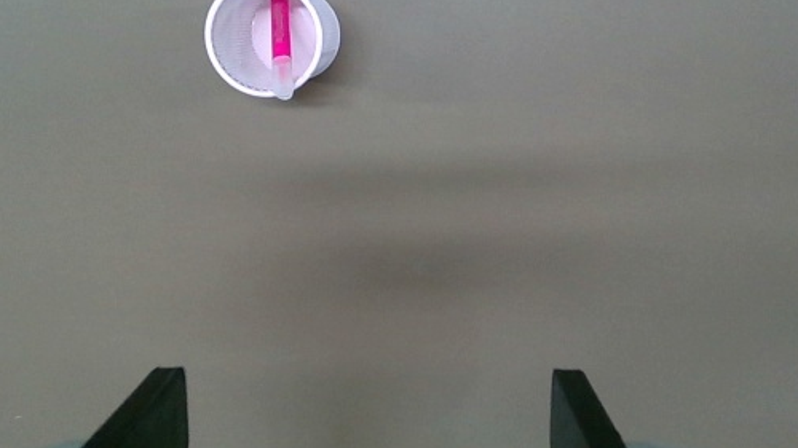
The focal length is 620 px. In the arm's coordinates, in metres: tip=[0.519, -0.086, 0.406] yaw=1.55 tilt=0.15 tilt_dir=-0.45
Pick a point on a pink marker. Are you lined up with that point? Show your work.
Pink marker: at (283, 80)
Going straight down, the gripper lands at: (428, 116)
Offset right in the image ≈ -0.104 m
Offset up in the image ≈ 0.046 m
Image right, in the arm's axes = (cos(yaw), sin(yaw)) = (cos(1.55), sin(1.55)) = (0.021, 1.000)
Image up, in the arm's axes = (-sin(yaw), cos(yaw)) = (-1.000, 0.021)
Move = offset right · image right + offset up · image up = -0.104 · (0.021, 1.000) + 0.046 · (-1.000, 0.021) = (-0.048, -0.103) m
Target = tip + move = (0.519, -0.086) + (-0.048, -0.103) = (0.471, -0.189) m
Distance to move = √((-0.048)² + (-0.103)²) = 0.114 m
Lined up (within 0.02 m)? 0.114 ≥ 0.02, so no
